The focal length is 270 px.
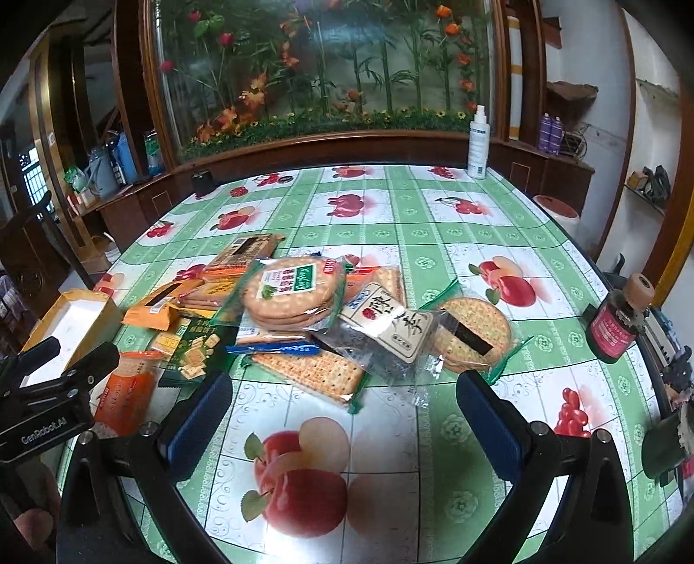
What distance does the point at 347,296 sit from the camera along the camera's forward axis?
0.197 meters

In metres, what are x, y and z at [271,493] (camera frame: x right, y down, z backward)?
(-0.048, 0.132, -0.135)

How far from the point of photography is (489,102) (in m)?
0.949

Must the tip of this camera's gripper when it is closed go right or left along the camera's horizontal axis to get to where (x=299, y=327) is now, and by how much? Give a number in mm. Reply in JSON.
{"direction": "left", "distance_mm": 31}

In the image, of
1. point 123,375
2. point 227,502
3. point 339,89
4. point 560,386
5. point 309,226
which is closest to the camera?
point 227,502

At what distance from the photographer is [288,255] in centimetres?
33.1

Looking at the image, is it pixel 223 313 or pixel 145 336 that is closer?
pixel 223 313

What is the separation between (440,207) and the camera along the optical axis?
0.400 m

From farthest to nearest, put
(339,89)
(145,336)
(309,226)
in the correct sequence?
1. (339,89)
2. (309,226)
3. (145,336)

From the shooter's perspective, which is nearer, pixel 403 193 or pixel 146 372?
pixel 146 372

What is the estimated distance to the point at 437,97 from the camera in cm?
99.7

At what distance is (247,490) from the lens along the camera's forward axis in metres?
0.136

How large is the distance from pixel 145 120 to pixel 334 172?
1.449 m

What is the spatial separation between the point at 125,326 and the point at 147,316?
10.1 cm

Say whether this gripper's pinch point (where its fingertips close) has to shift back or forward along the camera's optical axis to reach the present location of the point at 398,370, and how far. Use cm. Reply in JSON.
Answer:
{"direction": "forward", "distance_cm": 4.7}

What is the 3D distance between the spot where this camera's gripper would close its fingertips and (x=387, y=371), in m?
0.061

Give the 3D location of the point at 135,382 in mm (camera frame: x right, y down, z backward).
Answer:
(-190, 80, -179)

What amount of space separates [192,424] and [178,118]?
1.628 metres

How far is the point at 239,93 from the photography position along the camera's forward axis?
3.123ft

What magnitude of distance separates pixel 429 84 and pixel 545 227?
110.6cm

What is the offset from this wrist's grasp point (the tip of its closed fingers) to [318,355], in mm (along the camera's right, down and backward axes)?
(-21, 10, -66)

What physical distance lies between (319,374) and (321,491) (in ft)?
0.277

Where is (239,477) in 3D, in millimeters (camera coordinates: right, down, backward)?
(-72, 127, -143)

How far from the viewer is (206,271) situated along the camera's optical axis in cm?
26.1

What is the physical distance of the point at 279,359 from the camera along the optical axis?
0.196m

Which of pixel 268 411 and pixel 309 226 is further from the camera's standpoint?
pixel 309 226

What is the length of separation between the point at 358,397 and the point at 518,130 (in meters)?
1.634
